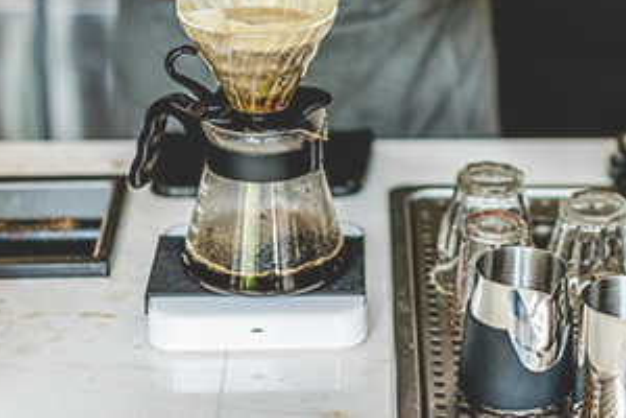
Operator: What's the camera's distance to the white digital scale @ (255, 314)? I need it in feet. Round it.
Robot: 5
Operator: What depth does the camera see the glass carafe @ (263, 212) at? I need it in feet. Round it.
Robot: 5
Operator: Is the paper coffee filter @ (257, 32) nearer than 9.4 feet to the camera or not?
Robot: yes
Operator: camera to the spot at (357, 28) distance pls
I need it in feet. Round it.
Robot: 7
